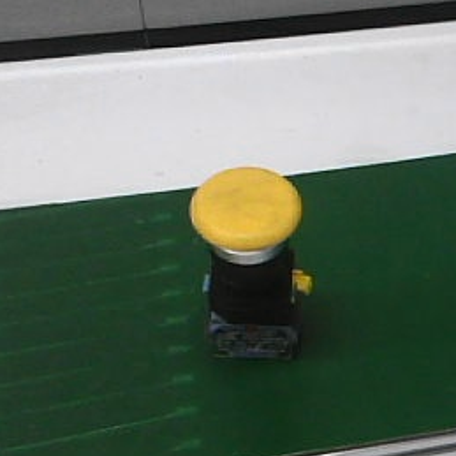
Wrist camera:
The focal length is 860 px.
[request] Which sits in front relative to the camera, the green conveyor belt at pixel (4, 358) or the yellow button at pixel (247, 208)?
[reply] the yellow button
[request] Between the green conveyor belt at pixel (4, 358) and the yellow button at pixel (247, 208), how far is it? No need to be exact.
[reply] 0.13 m
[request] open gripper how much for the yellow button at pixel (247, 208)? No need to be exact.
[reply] 0.04 m
